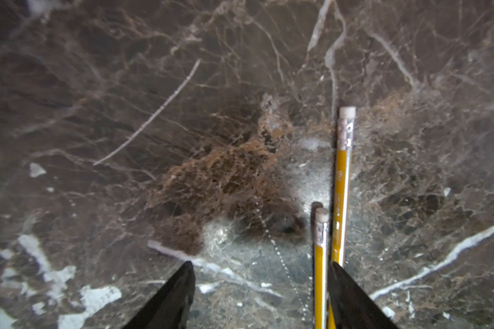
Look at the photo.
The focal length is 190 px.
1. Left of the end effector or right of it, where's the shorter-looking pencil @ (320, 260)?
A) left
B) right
B
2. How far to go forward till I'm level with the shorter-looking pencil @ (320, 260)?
1.4 centimeters
